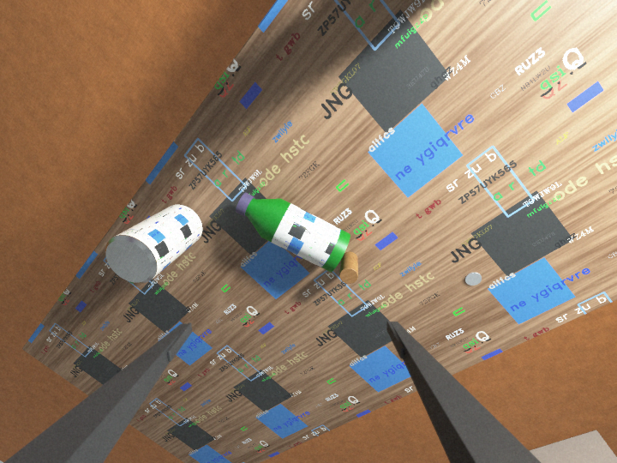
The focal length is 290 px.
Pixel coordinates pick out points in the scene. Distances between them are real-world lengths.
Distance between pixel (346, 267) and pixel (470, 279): 18.4 centimeters
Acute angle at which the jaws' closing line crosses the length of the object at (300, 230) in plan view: 26°
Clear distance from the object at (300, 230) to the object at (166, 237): 7.6 centimeters
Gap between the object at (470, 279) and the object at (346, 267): 15.5 centimeters
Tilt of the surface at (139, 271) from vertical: 90°
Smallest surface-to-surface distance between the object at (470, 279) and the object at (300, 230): 18.1 centimeters
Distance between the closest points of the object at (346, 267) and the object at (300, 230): 1.1 centimeters
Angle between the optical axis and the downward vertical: 25°
